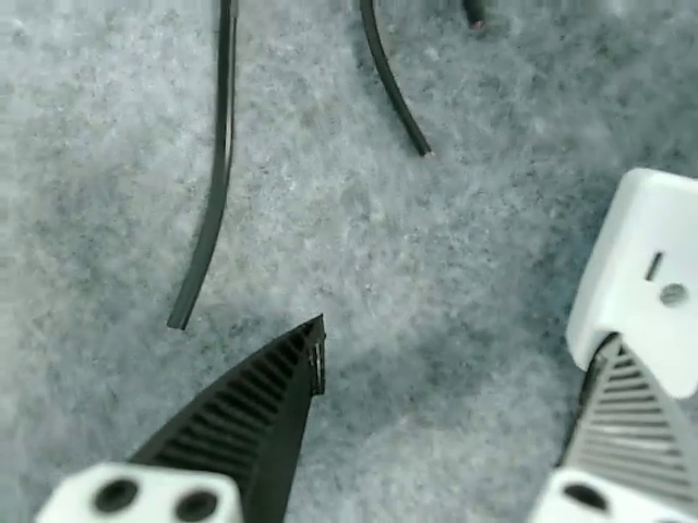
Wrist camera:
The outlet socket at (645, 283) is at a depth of 11.3 cm.
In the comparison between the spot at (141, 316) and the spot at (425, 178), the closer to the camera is the spot at (425, 178).
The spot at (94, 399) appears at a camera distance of 16.8 cm.
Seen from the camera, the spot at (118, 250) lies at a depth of 16.0 cm.
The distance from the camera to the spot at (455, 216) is 13.5 cm.
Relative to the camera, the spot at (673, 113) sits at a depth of 12.2 cm.
